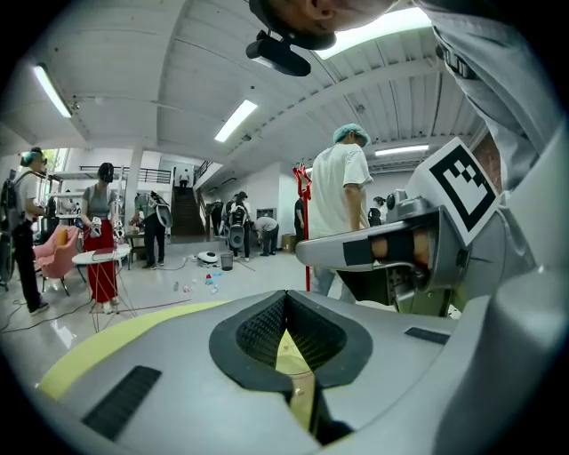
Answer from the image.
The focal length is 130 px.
1. Estimate the distance between the camera and point (275, 169). Answer in m.
4.41 metres
2. Checking: how far is point (226, 141) from my camera right now in m?
3.14 metres
3. Now determine: point (244, 132) or point (255, 255), which is farther from the camera?
point (255, 255)
4. Need depth of point (213, 259) from the camera. Answer in m.
2.62 metres
5. Camera distance of point (401, 163) in m?
3.54 metres
6. What is the true 3D distance from point (375, 180) to point (244, 132) in m?
4.91 metres
